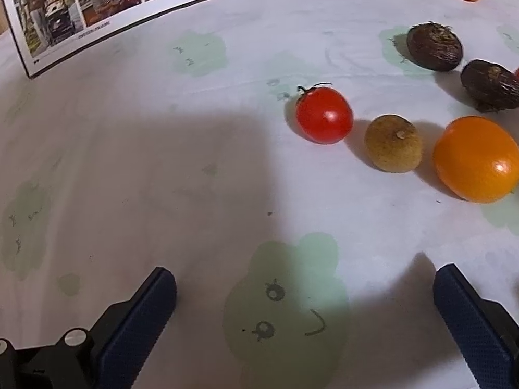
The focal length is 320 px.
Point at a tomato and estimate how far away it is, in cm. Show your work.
Position in the image: (323, 112)
Edges: (295, 114), (352, 114)
Span in pixels = 352 - 295 = 57 px
Real span ≈ 2.6 cm
Depth = focal length × real span / span in pixels = 320 × 2.6 / 57 = 14.6 cm
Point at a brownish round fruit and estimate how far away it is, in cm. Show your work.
Position in the image: (392, 140)
Edges: (393, 114), (393, 172)
Span in pixels = 172 - 114 = 58 px
Real span ≈ 2.5 cm
Depth = focal length × real span / span in pixels = 320 × 2.5 / 58 = 13.8 cm
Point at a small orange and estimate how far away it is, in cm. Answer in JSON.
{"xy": [477, 157], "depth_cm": 11.4}
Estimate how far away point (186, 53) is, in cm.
21.3
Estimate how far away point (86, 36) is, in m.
0.240
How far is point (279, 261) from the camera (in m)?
0.119
